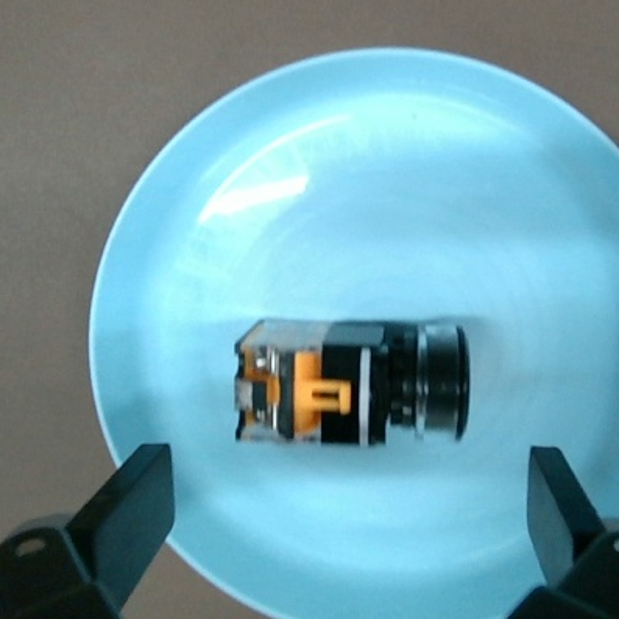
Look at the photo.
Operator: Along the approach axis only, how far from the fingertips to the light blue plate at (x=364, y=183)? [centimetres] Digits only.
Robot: 3.3
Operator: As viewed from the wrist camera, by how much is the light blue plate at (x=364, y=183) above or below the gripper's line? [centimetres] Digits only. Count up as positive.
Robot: 8.1
